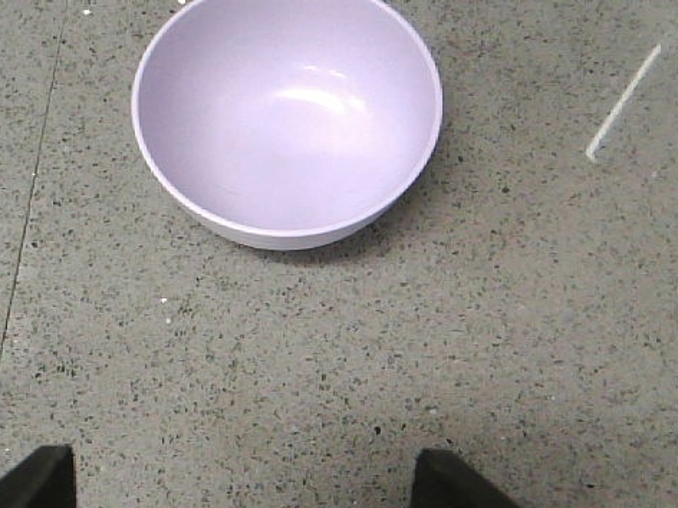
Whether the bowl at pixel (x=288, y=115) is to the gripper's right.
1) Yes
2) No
1) Yes
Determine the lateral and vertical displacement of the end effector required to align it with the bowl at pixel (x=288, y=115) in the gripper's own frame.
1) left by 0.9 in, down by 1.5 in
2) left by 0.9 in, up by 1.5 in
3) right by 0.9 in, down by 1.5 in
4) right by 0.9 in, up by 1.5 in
4) right by 0.9 in, up by 1.5 in
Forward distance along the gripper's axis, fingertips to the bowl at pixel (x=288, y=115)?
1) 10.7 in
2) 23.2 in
1) 10.7 in
